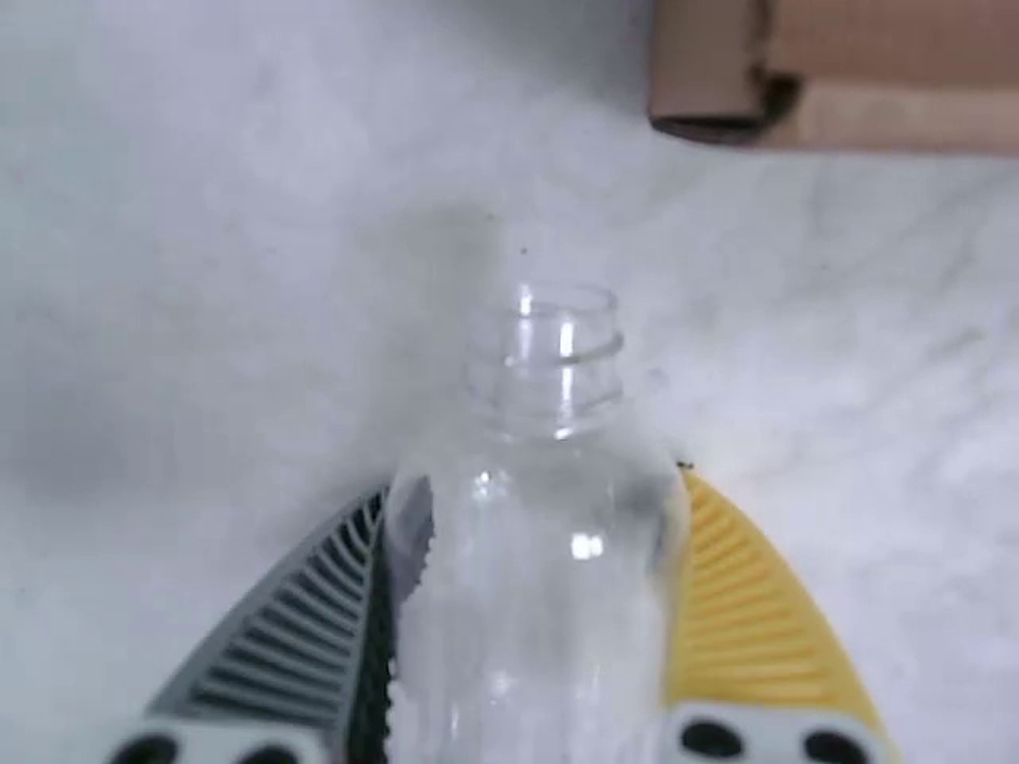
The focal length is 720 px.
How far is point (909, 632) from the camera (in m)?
0.132
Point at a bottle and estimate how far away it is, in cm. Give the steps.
Position in the image: (535, 510)
Edge pixels: (386, 523), (687, 523)
Size in the image = 687 - 386 = 301 px
Physical size: about 5.6 cm
Depth = focal length * physical size / size in the image = 720 * 5.6 / 301 = 13.4 cm
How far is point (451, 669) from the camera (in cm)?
12.4
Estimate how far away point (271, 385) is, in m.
0.119
